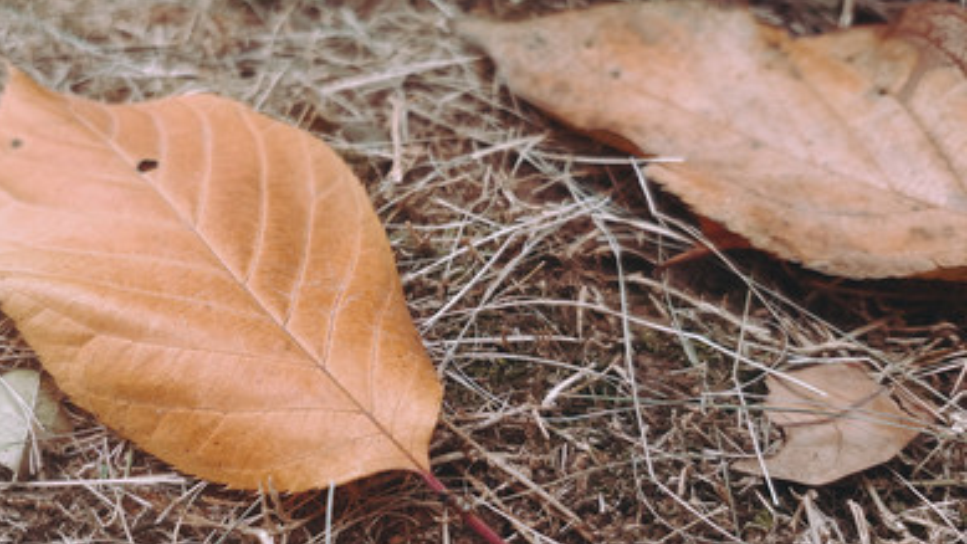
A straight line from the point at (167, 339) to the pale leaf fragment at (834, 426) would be 8.0 cm long.
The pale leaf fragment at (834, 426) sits 17.1 cm from the camera.
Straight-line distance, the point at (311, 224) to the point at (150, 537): 4.2 cm.
